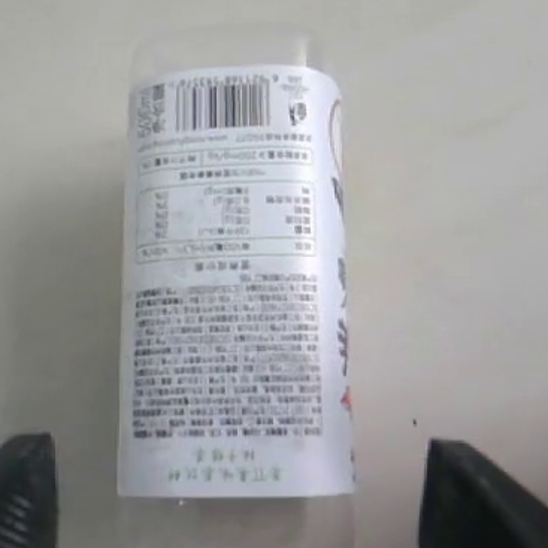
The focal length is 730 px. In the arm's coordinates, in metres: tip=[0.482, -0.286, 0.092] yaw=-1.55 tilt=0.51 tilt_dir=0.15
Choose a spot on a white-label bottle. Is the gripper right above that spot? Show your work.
White-label bottle: at (236, 459)
Going straight down, the gripper lands at: (263, 463)
Error right in the picture ≈ -0.006 m
Error up in the picture ≈ 0.001 m
Picture right, in the arm's axes = (cos(yaw), sin(yaw)) = (cos(-1.55), sin(-1.55)) = (0.021, -1.000)
Picture up, in the arm's axes = (-sin(yaw), cos(yaw)) = (1.000, 0.021)
Move = error right · picture right + error up · picture up = -0.006 · (0.021, -1.000) + 0.001 · (1.000, 0.021) = (0.001, 0.006) m
New position = tip + move = (0.482, -0.286) + (0.001, 0.006) = (0.483, -0.280) m
Length of the move = √(0.001² + 0.006²) = 0.006 m
Lined up (within 0.02 m)? 0.006 < 0.02, so yes
